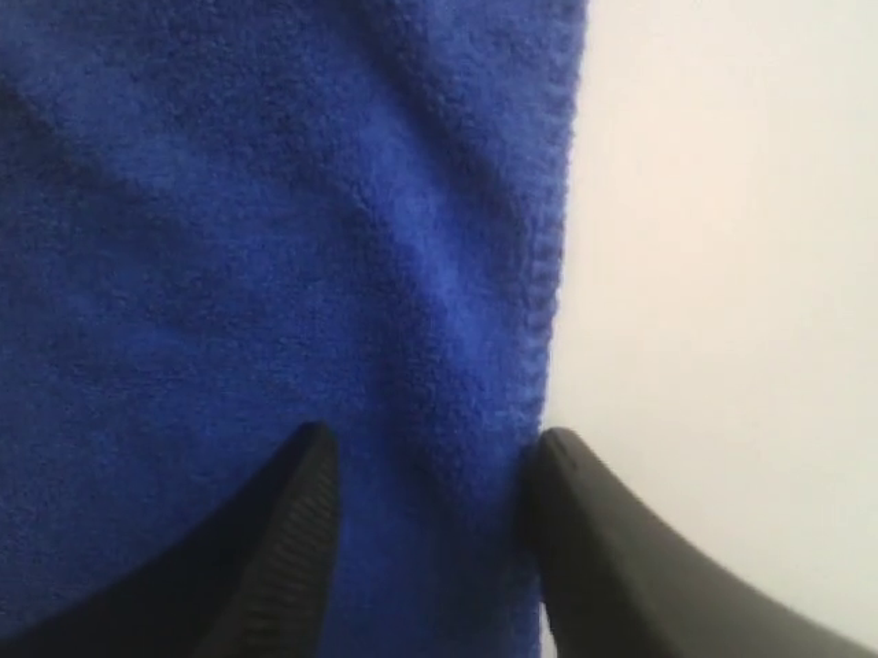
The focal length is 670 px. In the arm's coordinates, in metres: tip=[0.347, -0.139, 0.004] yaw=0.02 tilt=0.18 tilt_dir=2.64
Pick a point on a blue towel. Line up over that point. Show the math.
Blue towel: at (281, 211)
Going straight down, the gripper lands at: (434, 480)
Gap right in the picture ≈ -0.029 m
Gap up in the picture ≈ 0.046 m
Picture right, in the arm's axes = (cos(yaw), sin(yaw)) = (cos(0.02), sin(0.02)) = (1.000, 0.020)
Picture up, in the arm's axes = (-sin(yaw), cos(yaw)) = (-0.020, 1.000)
Move = gap right * picture right + gap up * picture up = -0.029 * (1.000, 0.020) + 0.046 * (-0.020, 1.000) = (-0.030, 0.045) m
Target = tip + move = (0.347, -0.139) + (-0.030, 0.045) = (0.317, -0.094) m
Length of the move = sqrt((-0.030)^2 + 0.045^2) = 0.054 m
Lined up before the move (within 0.02 m)? 0.054 >= 0.02, so no
